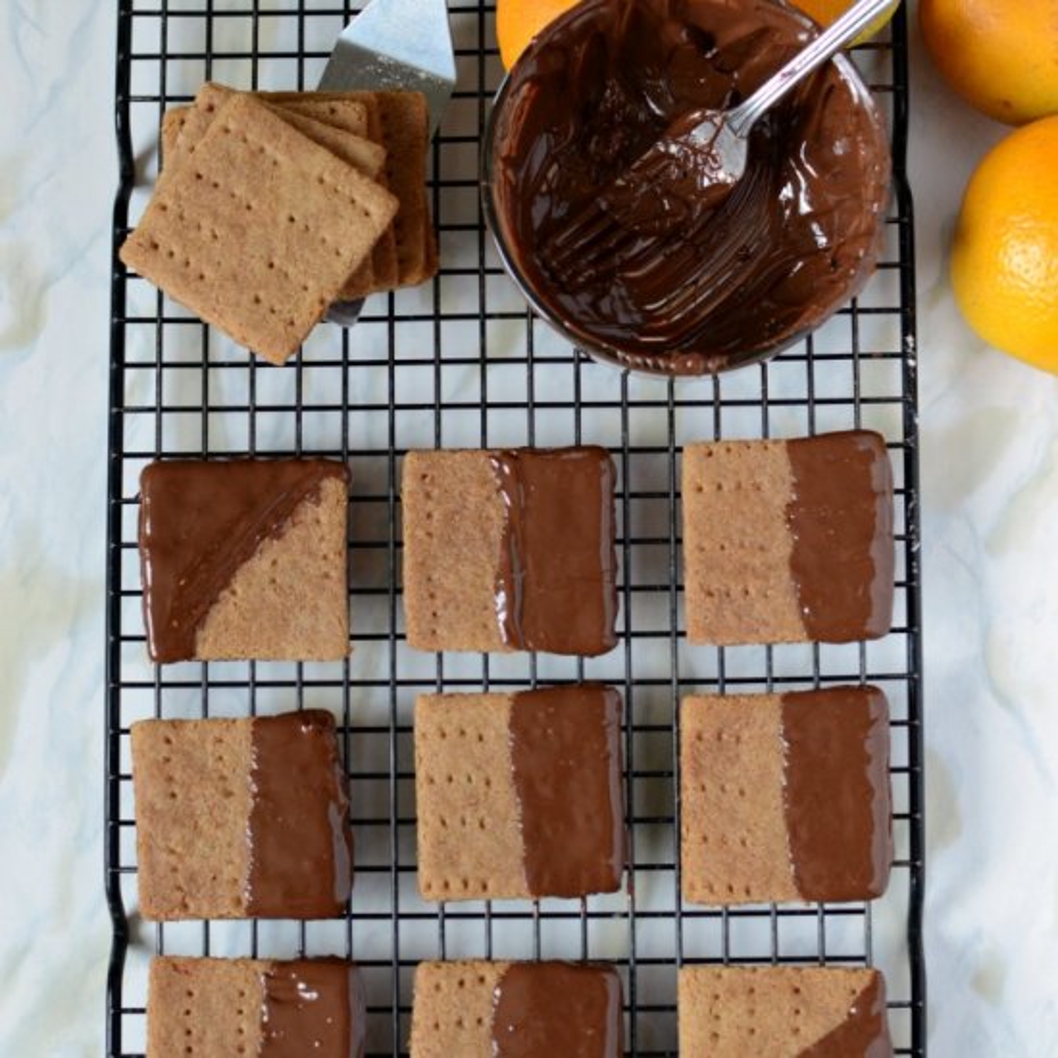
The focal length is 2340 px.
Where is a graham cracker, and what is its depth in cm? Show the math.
Pixel: (276, 237)
Opposite edges: (141, 274), (377, 185)
Size in pixels = √((377 − 141)² + (274 − 185)²) = 252 px
Real size ≈ 7.2 cm
Depth = focal length × real size ÷ size in pixels = 2340 × 7.2 ÷ 252 = 66.9 cm
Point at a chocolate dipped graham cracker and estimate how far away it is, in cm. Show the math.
Pixel: (241, 818)
Opposite edges: (135, 793), (351, 843)
Size in pixels = √((351 − 135)² + (843 − 793)²) = 222 px
Real size ≈ 6.4 cm
Depth = focal length × real size ÷ size in pixels = 2340 × 6.4 ÷ 222 = 67.5 cm
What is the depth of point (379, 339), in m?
0.71
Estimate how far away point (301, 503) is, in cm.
68.1
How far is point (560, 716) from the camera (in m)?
0.68
